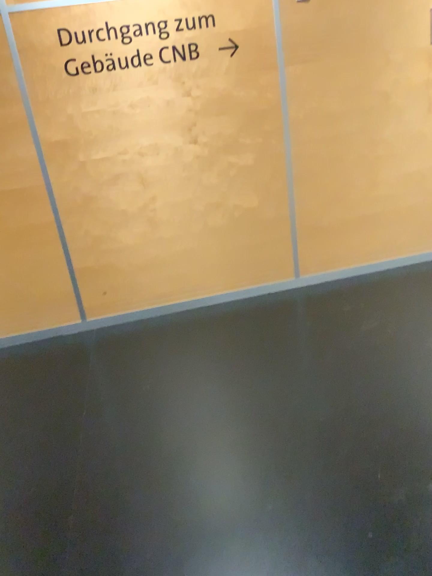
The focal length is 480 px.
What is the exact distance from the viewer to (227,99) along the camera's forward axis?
3166mm

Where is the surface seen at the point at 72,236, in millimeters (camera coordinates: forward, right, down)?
(3287, -981, -312)

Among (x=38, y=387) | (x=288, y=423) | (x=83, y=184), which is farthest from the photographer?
(x=83, y=184)

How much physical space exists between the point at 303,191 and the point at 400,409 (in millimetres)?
1822

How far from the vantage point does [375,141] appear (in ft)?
11.3

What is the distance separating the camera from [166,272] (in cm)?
349

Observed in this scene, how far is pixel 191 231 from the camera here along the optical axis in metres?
3.43

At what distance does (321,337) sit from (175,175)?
146 centimetres

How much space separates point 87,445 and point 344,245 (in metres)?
2.39

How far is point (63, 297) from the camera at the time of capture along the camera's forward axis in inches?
134

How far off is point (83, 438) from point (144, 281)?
143 centimetres

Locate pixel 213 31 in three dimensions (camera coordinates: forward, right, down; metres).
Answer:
(3.00, -0.01, -1.57)

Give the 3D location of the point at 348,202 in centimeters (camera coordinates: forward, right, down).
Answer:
(357, 100, -59)

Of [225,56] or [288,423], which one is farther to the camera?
[225,56]

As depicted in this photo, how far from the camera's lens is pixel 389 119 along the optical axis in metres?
3.41

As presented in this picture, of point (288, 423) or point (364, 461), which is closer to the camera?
point (364, 461)

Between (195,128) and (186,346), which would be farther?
(195,128)

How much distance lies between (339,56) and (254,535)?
2.92 m

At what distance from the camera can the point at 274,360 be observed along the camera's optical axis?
269 centimetres

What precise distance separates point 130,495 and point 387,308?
1.97m

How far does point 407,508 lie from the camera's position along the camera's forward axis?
1657mm

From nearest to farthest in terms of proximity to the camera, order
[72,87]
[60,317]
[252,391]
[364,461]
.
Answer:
[364,461] < [252,391] < [72,87] < [60,317]

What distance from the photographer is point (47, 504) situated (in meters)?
1.91
